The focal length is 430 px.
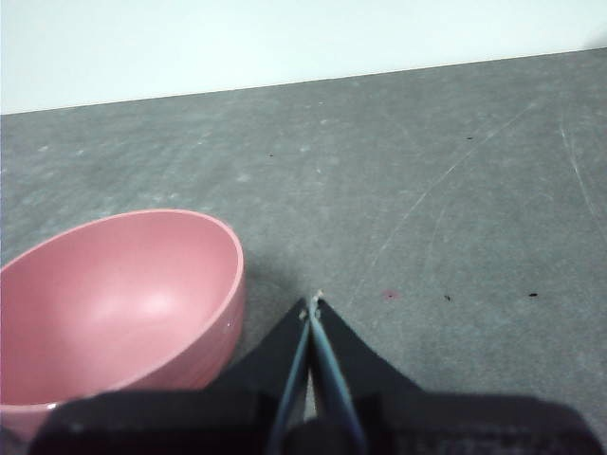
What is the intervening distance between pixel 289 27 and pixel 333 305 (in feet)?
1.839

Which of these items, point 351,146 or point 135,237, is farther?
point 351,146

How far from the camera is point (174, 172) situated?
0.506m

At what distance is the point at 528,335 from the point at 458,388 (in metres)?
0.057

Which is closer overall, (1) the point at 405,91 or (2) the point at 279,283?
(2) the point at 279,283

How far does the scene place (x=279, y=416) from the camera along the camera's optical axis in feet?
0.253

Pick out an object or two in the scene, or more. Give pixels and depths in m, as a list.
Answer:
- red bowl (115, 307): 0.278 m

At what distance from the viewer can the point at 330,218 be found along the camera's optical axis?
0.382 meters

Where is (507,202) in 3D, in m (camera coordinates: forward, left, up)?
(0.362, -0.166, 0.020)

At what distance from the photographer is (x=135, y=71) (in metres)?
0.763

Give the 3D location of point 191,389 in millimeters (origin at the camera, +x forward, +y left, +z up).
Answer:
(181, 51, -69)

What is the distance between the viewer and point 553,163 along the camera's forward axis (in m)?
0.404

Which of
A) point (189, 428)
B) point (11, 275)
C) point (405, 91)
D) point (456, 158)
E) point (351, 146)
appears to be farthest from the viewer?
point (405, 91)

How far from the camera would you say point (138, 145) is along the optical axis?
1.944 ft

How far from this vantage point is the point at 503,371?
0.772 ft

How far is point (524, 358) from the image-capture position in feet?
0.786

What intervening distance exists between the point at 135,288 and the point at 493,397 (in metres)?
0.266

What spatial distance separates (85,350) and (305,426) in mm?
237
